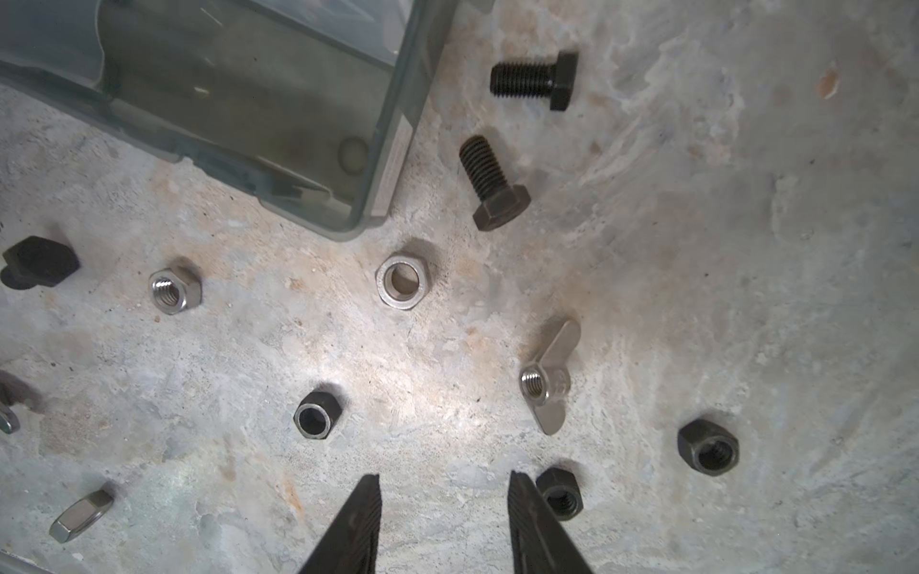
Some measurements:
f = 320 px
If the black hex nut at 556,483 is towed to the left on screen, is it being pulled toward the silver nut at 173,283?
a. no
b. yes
b.
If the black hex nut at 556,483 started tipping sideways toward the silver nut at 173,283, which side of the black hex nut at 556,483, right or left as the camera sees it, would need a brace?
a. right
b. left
b.
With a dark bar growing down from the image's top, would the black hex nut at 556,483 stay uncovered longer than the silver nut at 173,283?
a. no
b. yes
b.
